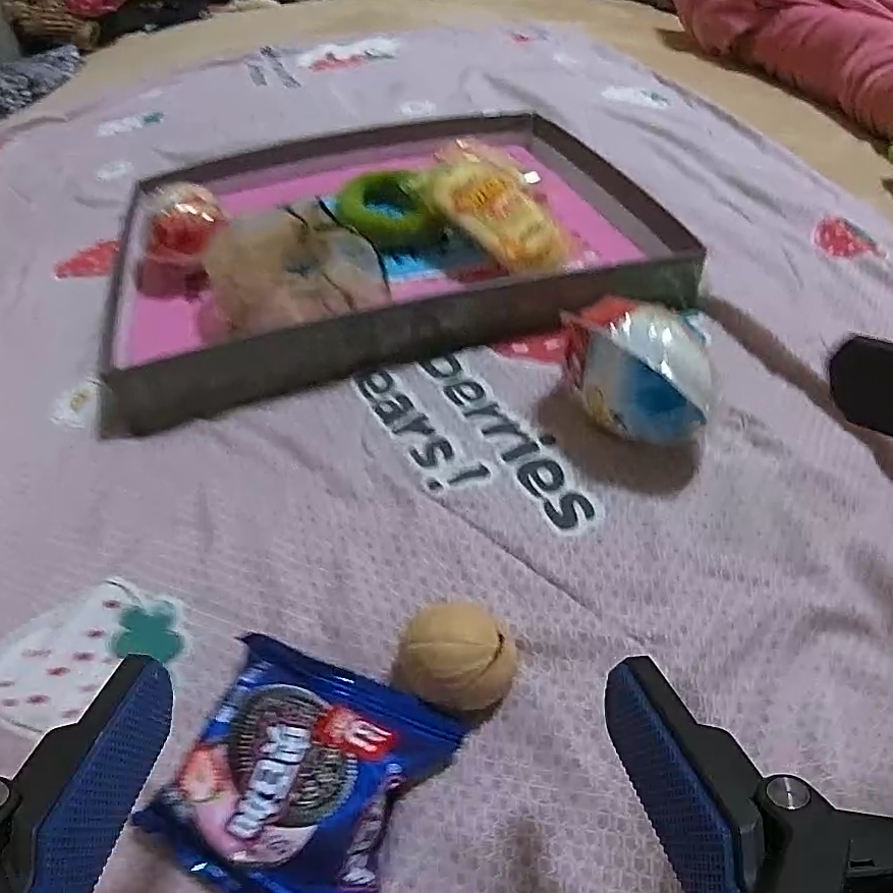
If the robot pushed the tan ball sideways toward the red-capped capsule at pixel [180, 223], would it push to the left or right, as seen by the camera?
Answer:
left
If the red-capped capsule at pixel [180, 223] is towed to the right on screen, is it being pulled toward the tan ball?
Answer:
yes
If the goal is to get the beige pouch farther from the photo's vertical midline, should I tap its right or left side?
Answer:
right
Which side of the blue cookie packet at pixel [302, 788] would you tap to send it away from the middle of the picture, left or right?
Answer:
right
